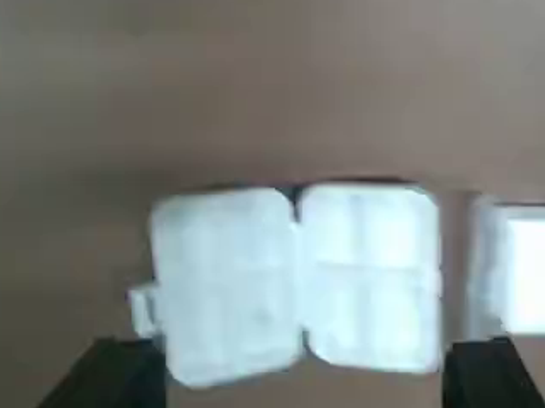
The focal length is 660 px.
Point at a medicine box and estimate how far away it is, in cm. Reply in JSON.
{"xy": [369, 267], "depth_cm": 37.1}
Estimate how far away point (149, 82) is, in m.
0.357
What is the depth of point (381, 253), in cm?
36.8
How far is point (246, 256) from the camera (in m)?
0.369
